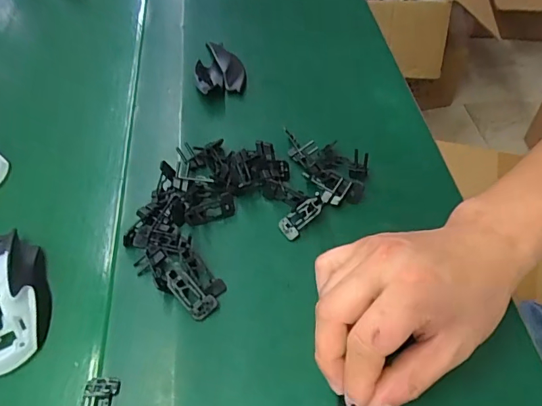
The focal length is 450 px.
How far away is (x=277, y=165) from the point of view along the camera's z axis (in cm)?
40.2

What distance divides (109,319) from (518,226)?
29.5 cm

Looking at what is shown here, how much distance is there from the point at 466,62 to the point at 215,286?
4.653 ft

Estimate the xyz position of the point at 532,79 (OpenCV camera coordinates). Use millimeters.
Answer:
(907, -430, 1569)

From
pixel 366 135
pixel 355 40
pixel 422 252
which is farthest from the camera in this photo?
pixel 355 40

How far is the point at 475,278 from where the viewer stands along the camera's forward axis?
10.62 inches

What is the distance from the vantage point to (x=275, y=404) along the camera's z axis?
0.953ft

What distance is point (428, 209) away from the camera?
391mm

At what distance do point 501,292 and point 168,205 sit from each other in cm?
25.5

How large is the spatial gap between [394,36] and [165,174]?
966mm

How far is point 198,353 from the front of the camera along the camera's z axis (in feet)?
1.023

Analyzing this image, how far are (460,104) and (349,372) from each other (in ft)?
4.570

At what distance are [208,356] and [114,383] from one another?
64mm

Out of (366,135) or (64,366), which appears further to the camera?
(366,135)

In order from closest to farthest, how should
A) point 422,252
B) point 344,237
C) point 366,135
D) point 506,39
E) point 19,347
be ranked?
point 422,252
point 19,347
point 344,237
point 366,135
point 506,39

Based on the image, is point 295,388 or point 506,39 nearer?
point 295,388

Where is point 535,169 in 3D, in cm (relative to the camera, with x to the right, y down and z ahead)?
(19.5, -2.5, 33.3)

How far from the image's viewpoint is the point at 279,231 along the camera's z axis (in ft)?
1.239

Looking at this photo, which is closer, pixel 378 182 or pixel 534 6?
pixel 378 182

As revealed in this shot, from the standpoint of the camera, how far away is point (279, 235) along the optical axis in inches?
14.78

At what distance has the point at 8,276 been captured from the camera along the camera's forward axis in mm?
320

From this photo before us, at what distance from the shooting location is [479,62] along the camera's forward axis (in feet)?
5.045

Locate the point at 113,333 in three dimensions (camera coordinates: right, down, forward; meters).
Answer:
(-0.114, 0.094, 0.326)
